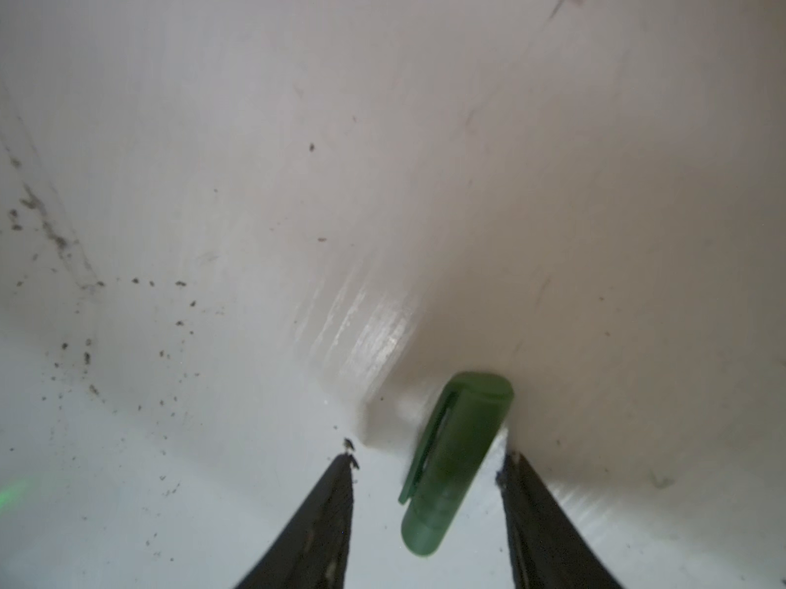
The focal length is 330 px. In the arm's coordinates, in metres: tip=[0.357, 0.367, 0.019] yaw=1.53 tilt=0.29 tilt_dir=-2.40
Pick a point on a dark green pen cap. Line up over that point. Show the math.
Dark green pen cap: pixel (472, 408)
Going straight down, the gripper lands at: (427, 470)
Offset right in the picture ~ 0.012 m
Offset up in the picture ~ 0.023 m
Picture right, in the arm's axes = (cos(yaw), sin(yaw)) = (cos(1.53), sin(1.53)) = (0.041, 0.999)
Picture up, in the arm's axes = (-sin(yaw), cos(yaw)) = (-0.999, 0.041)
Move = offset right * picture right + offset up * picture up = 0.012 * (0.041, 0.999) + 0.023 * (-0.999, 0.041) = (-0.022, 0.013) m
Target = tip + move = (0.357, 0.367) + (-0.022, 0.013) = (0.335, 0.380) m
Length of the move = sqrt((-0.022)**2 + 0.013**2) = 0.026 m
Lined up before the move (within 0.02 m)? 0.026 >= 0.02, so no
